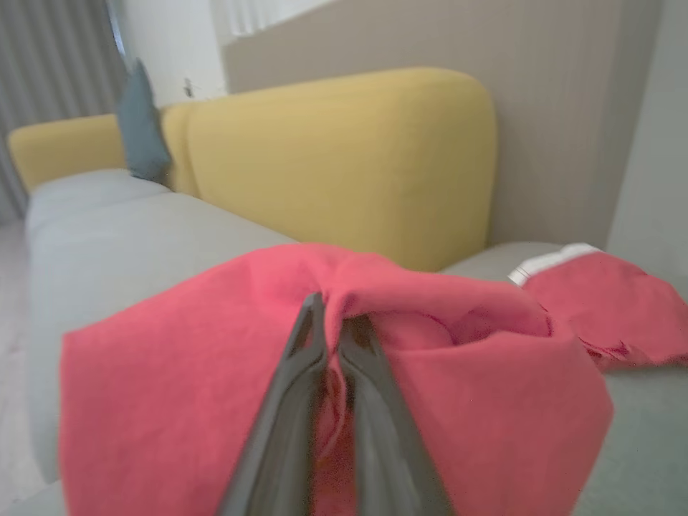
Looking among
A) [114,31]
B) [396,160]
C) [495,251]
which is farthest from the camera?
[114,31]

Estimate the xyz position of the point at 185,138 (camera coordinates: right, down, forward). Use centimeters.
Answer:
(-64.2, -48.4, 140.6)

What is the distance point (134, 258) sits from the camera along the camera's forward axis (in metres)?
0.742

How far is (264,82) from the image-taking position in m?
1.410

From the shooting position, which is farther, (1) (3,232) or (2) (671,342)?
(1) (3,232)

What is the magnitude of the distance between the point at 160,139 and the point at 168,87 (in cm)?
99.2

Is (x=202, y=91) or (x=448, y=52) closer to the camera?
(x=448, y=52)

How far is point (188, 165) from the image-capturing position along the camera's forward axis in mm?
1457

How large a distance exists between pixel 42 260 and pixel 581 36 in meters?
1.250

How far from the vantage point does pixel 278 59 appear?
4.206 feet

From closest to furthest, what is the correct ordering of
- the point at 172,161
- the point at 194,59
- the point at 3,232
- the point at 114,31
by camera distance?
1. the point at 172,161
2. the point at 194,59
3. the point at 3,232
4. the point at 114,31

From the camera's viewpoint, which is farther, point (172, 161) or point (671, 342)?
point (172, 161)

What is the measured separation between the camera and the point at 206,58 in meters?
1.700

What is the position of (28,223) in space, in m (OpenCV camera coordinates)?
(-1.312, -0.144, 1.374)

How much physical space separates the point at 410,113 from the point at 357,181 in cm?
14.8

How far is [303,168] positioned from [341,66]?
17.85 inches

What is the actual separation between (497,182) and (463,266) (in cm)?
28.7

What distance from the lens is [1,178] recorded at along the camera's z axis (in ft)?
8.321

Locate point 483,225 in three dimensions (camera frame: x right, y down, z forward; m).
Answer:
(0.309, -0.072, 0.791)

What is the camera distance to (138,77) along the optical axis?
1499 mm

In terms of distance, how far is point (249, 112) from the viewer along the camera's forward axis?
37.95 inches

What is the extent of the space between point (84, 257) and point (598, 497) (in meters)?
0.965

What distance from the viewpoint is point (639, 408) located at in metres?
0.300
